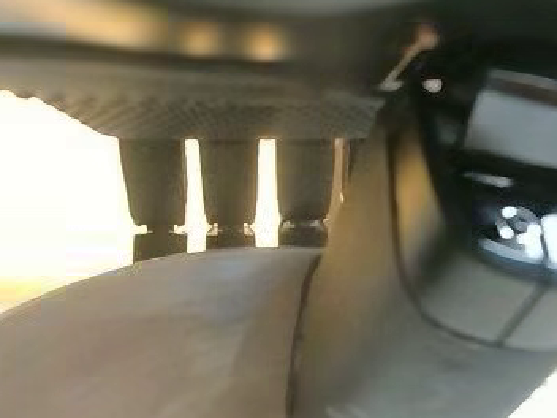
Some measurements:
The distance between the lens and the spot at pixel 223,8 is 5.6 centimetres.
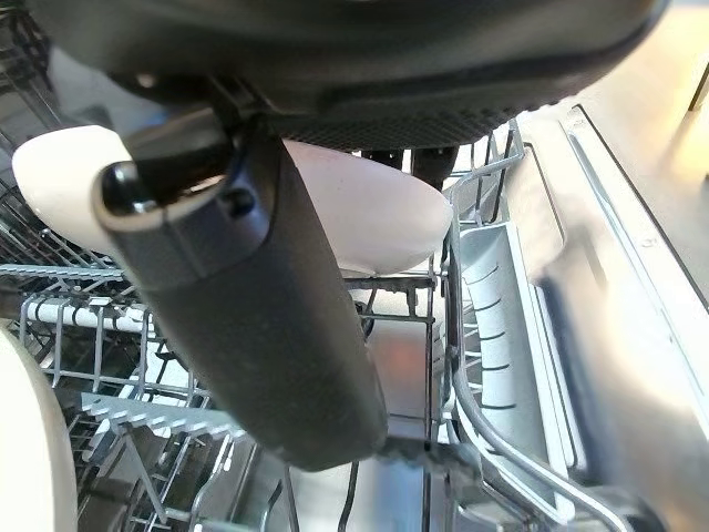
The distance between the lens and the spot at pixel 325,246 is 6.7 centimetres.
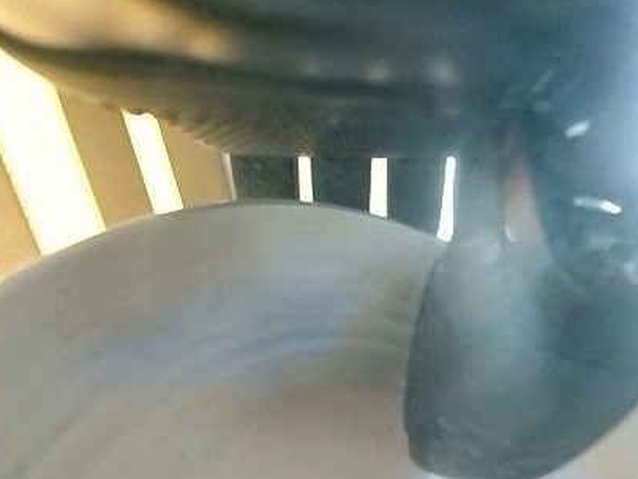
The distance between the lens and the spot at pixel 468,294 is 6.4 centimetres.
